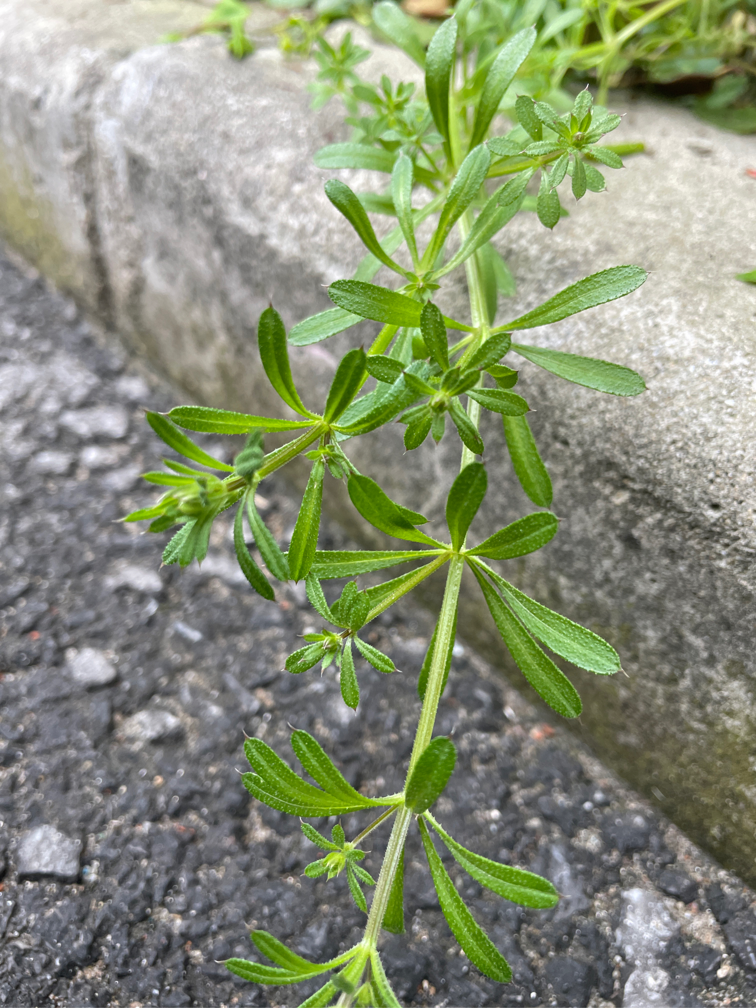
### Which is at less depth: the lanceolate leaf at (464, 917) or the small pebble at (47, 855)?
lanceolate leaf

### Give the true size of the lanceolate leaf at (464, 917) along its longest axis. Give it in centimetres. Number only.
2.9

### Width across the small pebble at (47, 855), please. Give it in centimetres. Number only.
1.0

